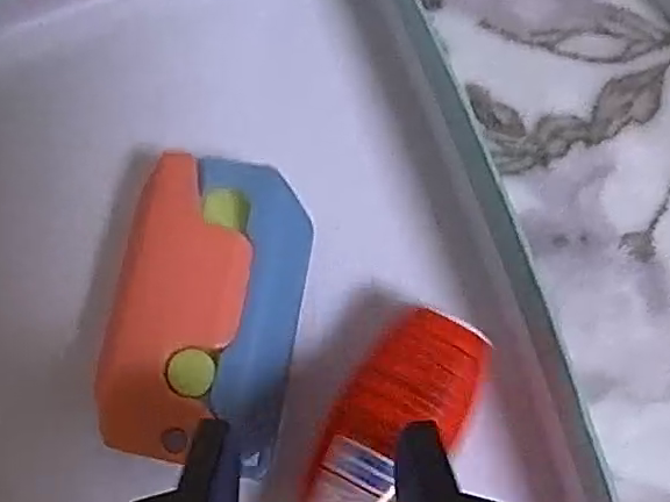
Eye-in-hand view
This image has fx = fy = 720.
- what sideways direction should the orange-and-blue toy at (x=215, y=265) move in to be centred in the image horizontally? Format: JSON
- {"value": "right"}
- Would a 2 centimeters gap between the fingers be wide enough for the orange-and-blue toy? Format: JSON
- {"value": false}
